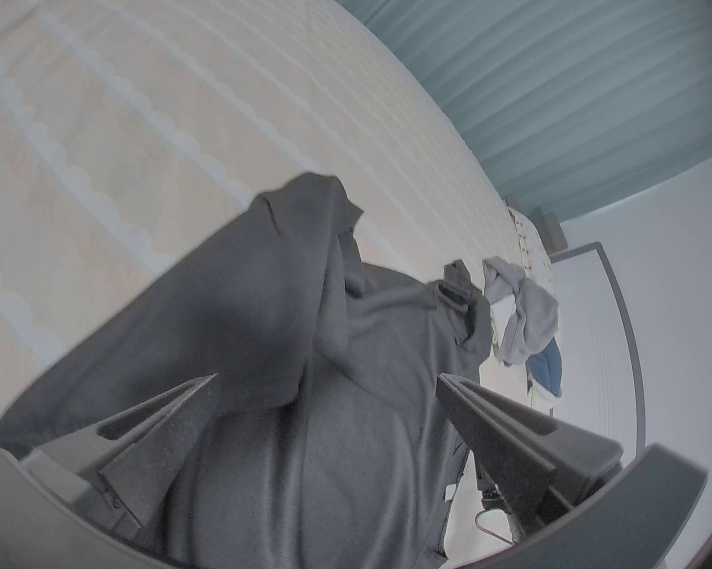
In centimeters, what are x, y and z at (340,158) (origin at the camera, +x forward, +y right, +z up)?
(23.9, -1.5, 13.9)

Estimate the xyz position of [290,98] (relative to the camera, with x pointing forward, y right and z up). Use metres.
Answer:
(0.210, -0.068, 0.208)

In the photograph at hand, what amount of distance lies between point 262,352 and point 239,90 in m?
0.236

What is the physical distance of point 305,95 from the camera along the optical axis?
0.749 feet

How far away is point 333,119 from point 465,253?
328 millimetres

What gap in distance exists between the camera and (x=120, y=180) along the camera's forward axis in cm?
9.1

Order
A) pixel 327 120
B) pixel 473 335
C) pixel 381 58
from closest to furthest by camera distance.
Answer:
pixel 327 120 < pixel 473 335 < pixel 381 58

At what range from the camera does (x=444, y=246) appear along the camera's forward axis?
36.6 centimetres

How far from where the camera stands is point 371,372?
192 millimetres

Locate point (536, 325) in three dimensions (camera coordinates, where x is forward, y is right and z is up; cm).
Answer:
(41.2, 35.9, -8.5)

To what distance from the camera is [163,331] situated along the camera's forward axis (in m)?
0.097

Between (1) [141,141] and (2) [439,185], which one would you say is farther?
(2) [439,185]

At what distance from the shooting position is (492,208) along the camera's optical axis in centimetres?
80.1

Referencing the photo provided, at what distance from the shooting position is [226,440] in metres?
0.107

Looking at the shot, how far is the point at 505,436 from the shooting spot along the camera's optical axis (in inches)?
2.14

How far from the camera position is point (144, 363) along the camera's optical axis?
0.285ft

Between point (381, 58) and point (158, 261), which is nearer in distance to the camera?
point (158, 261)

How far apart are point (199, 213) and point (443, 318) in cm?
27.0

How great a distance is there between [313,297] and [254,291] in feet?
0.128

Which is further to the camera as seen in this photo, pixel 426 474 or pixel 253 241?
pixel 426 474

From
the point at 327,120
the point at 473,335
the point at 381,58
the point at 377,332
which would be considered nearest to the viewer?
the point at 377,332

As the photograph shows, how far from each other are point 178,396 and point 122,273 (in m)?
0.080

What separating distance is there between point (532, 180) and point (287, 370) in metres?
1.733
